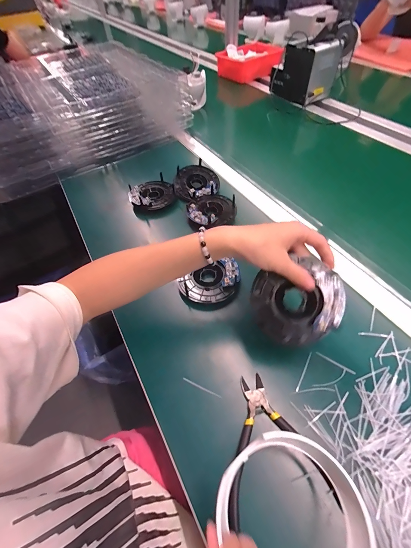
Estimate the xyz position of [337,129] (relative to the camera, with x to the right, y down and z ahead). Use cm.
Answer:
(47.1, -51.6, 87.4)

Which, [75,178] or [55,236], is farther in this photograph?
[55,236]

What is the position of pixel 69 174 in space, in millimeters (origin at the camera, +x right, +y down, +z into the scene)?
(-343, -251, 620)

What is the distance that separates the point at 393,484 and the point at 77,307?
37.0 cm

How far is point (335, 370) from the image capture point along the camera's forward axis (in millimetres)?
319

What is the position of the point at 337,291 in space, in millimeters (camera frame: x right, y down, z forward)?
(147, 20, 273)

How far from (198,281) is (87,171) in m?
0.472

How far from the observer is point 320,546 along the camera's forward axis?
234mm

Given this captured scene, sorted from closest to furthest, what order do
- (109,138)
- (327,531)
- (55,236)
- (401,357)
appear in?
(327,531) → (401,357) → (109,138) → (55,236)

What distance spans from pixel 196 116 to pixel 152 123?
11.64 inches

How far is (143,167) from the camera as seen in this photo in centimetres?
69.4

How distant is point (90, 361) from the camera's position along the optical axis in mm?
800

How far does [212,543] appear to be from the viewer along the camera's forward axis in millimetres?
187

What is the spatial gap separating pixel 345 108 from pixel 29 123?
96.3 cm

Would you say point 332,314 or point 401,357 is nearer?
point 332,314

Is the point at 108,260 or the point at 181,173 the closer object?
the point at 108,260

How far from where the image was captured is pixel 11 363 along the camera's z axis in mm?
197

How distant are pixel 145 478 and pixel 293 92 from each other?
111.2 centimetres

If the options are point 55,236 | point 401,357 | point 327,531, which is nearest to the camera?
point 327,531

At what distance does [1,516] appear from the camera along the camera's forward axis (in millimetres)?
171

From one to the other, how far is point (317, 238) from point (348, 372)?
0.183 m

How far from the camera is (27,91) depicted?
2.169 feet

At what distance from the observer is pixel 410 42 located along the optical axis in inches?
44.93
